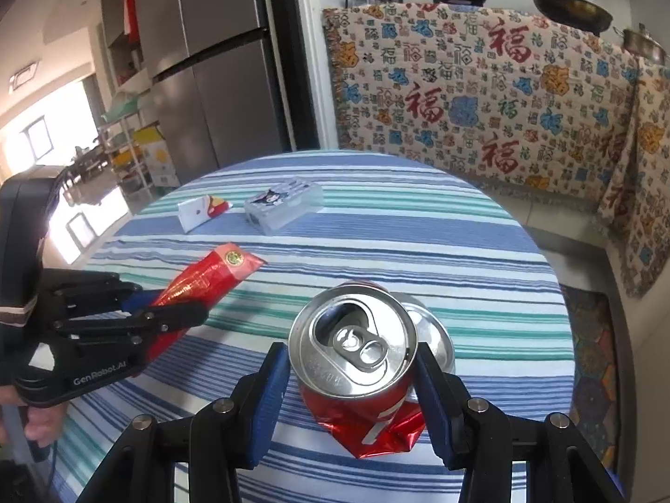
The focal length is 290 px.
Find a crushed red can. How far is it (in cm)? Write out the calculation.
Location: (354, 338)
Edge pixels: (297, 377), (411, 363)
Size in pixels = sqrt((411 - 297)**2 + (377 - 363)**2) = 115 px
Real size ~ 4.4 cm
Distance = focal length * real size / size in pixels = 290 * 4.4 / 115 = 11.1 cm
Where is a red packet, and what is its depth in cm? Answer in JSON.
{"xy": [211, 277], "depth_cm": 18.0}
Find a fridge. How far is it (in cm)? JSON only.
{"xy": [222, 43], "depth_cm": 72.4}
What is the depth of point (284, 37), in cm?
64.5
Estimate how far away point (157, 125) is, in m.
1.213
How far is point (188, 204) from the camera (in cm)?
32.3
